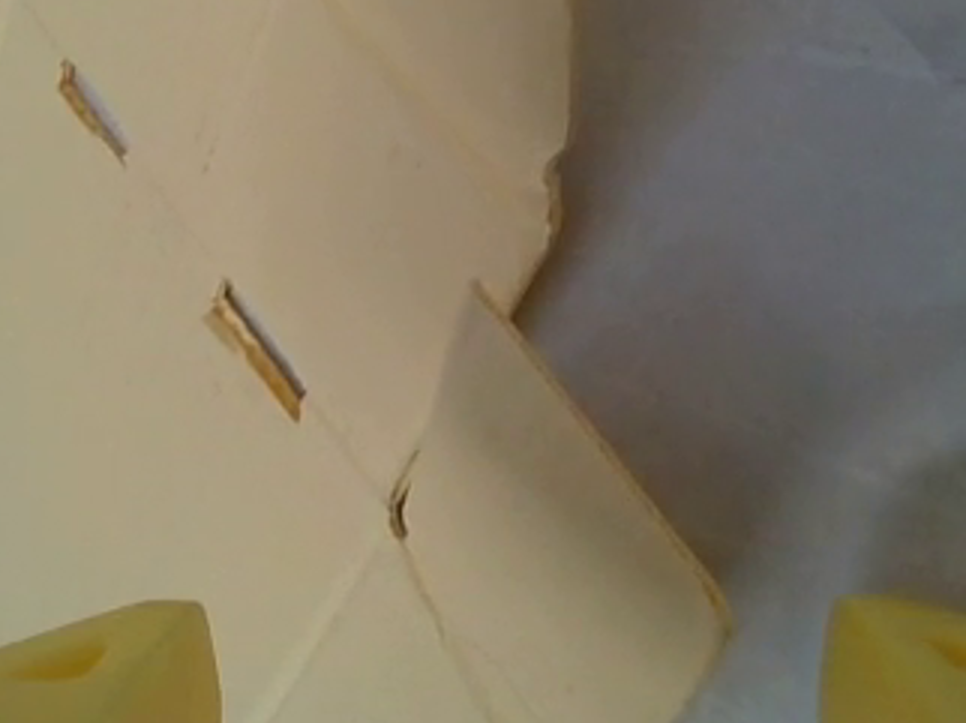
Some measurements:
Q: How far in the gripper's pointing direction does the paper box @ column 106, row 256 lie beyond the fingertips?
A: 0.080 m along the approach axis.
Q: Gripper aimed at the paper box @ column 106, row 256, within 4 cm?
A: no
